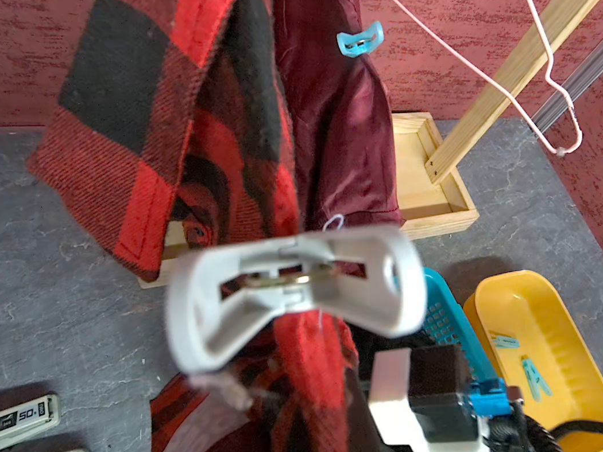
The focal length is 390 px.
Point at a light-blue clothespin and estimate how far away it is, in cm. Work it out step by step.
Pixel: (362, 42)
Opposite edges: (339, 47), (383, 33)
Apparent size = √((383 − 339)² + (47 − 33)²) = 46 px
Physical size ≈ 3.0 cm
Distance = focal length × physical size / apparent size = 390 × 3.0 / 46 = 25.4 cm
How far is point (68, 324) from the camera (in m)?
0.504
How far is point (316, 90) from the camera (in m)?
0.276
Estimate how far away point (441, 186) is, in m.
0.779
